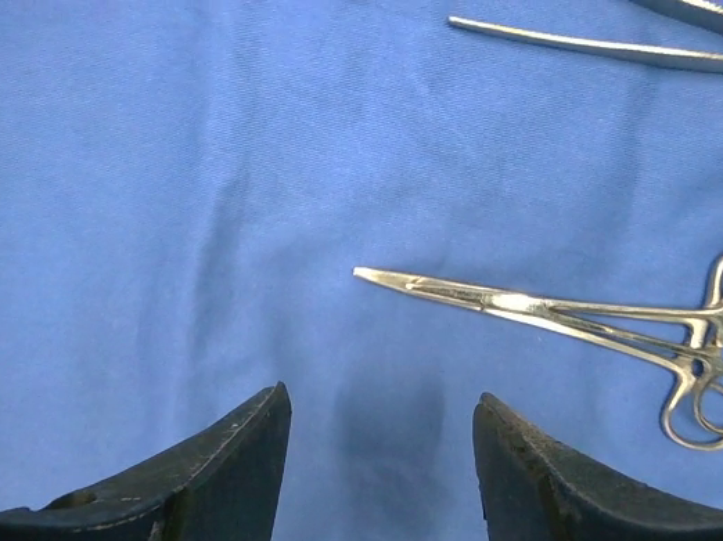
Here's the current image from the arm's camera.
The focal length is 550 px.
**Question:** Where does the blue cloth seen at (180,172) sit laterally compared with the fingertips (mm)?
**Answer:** left: 61 millimeters

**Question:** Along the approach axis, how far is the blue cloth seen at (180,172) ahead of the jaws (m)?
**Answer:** 0.063 meters

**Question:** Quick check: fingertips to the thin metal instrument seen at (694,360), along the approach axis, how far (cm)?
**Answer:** 2.7 centimeters

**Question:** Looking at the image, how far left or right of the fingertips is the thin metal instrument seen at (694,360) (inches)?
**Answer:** right: 4.1 inches

